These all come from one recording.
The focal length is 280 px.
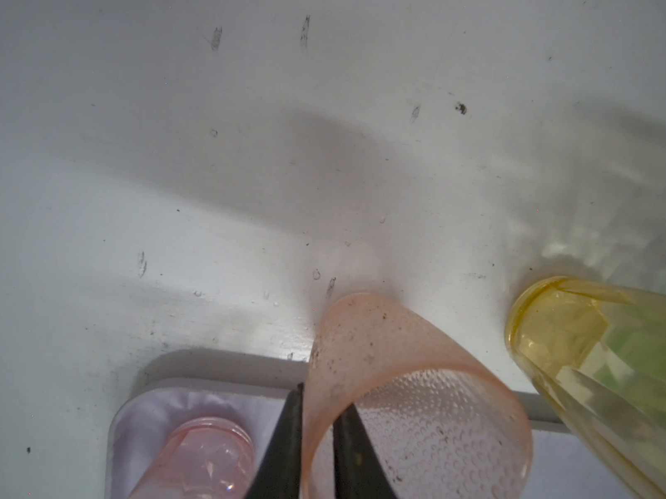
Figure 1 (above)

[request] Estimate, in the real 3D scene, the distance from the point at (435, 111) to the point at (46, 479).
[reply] Approximately 28.6 cm.
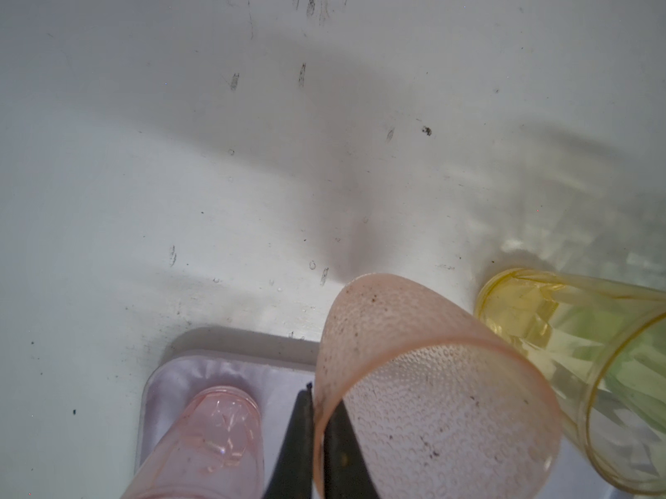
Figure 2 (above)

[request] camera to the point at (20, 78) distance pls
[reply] Approximately 14.4 cm.
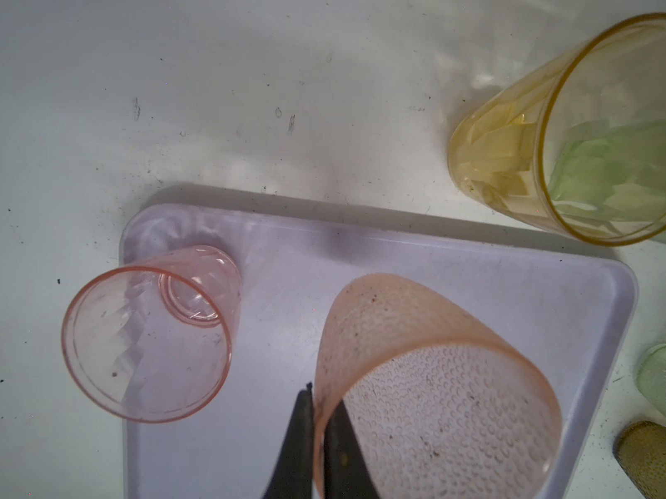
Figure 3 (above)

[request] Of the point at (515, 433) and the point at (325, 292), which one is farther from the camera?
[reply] The point at (325, 292).
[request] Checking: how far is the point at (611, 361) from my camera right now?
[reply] Approximately 24.3 cm.
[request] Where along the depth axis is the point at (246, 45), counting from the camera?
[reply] Approximately 16.8 cm.
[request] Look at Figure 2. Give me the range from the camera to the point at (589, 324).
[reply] Approximately 13.0 cm.
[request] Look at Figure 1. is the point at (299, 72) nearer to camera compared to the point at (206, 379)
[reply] Yep.
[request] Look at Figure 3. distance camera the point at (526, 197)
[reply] Approximately 13.0 cm.
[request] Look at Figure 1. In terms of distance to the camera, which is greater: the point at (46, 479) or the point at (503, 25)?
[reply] The point at (46, 479).
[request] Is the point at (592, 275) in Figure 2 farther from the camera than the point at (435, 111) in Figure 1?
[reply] Yep.
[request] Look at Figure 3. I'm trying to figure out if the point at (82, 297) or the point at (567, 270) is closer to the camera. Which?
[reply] The point at (82, 297).
